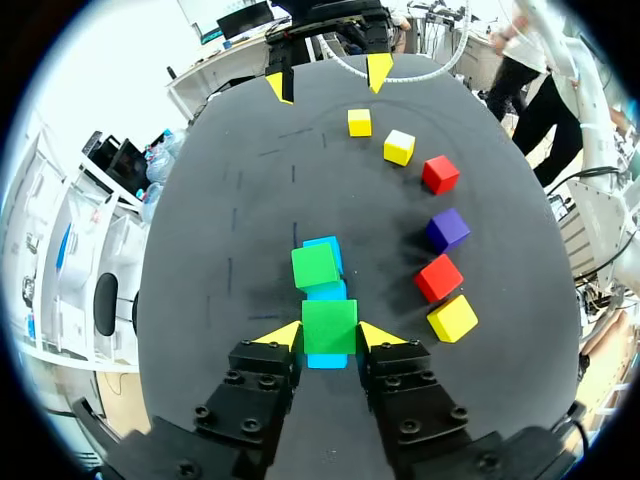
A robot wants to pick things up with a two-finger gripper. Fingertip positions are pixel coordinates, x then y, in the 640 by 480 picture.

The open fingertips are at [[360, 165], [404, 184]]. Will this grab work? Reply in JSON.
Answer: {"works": false, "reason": "misses"}

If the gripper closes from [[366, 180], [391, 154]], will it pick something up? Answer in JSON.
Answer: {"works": false, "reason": "finger_hits_object"}

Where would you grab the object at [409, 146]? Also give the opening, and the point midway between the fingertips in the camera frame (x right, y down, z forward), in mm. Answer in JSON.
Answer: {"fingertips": [[380, 146], [418, 160]], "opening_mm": 53, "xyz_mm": [89, -117, 241]}

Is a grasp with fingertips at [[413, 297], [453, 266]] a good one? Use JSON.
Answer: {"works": true}

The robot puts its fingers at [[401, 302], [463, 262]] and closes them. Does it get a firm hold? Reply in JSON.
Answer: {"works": true}

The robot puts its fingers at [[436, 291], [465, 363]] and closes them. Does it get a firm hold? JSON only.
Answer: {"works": false, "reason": "blocked"}

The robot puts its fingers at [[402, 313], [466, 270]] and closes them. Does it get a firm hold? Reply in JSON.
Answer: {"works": false, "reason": "slips"}

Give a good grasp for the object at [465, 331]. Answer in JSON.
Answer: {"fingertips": [[420, 334], [472, 302]]}

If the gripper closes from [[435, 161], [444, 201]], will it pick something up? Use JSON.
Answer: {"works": true}

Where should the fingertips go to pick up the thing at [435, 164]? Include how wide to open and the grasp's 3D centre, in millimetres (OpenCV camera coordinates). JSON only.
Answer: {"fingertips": [[414, 182], [460, 178]], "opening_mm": 65, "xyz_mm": [129, -76, 217]}

